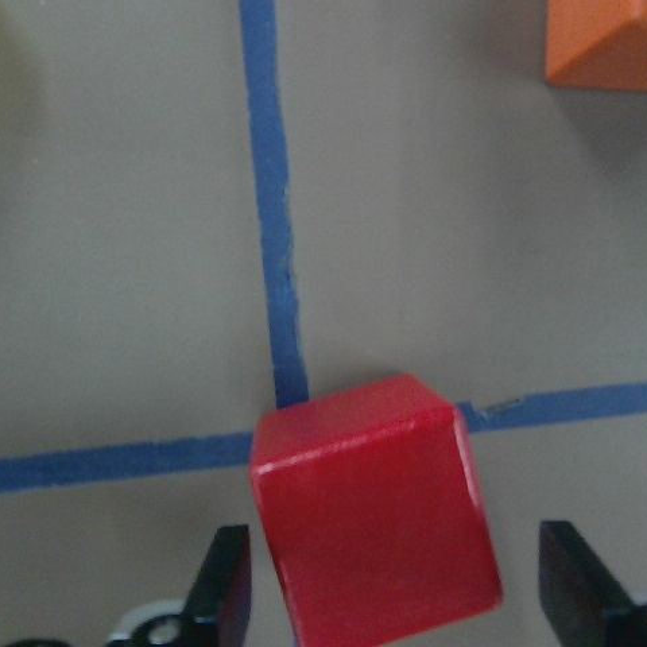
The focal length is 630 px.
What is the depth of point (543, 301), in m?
0.20
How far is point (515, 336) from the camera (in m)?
0.20
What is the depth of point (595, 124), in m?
0.19
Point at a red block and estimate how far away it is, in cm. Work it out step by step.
Location: (368, 491)
Edge pixels: (268, 544), (477, 485)
Apparent size = √((477 − 268)² + (544 − 485)²) = 217 px
Physical size ≈ 5.2 cm
Distance from the camera = focal length × physical size ÷ apparent size = 630 × 5.2 ÷ 217 = 15.1 cm
